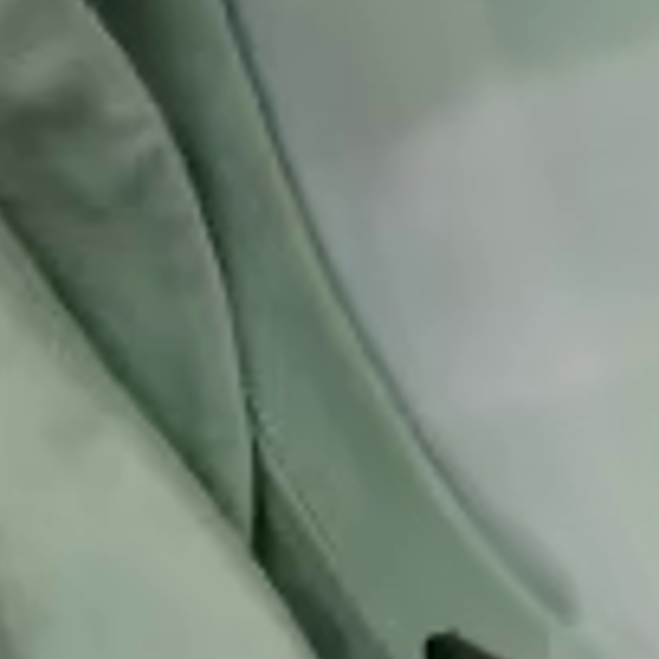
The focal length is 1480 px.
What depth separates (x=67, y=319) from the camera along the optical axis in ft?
0.768

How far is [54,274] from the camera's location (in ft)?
0.773

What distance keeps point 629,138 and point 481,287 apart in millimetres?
28

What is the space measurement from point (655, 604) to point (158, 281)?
0.086m

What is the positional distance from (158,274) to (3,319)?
0.085 feet

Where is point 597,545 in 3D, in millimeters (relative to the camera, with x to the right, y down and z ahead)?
(37, 30, 210)

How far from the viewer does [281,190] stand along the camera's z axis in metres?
0.224

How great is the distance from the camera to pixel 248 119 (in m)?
0.224

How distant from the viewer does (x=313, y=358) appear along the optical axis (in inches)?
8.93

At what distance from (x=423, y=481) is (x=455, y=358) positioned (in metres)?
0.020

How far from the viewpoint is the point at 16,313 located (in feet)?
0.755

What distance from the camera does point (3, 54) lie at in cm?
22.6

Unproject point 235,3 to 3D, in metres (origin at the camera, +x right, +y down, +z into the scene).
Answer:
(-0.014, -0.049, 0.223)

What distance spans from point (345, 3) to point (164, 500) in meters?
0.079

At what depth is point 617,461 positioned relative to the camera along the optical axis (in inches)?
8.14

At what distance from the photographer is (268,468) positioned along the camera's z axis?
0.233 metres

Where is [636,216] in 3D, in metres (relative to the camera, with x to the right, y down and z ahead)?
(0.040, -0.015, 0.202)

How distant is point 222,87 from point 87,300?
0.132 ft
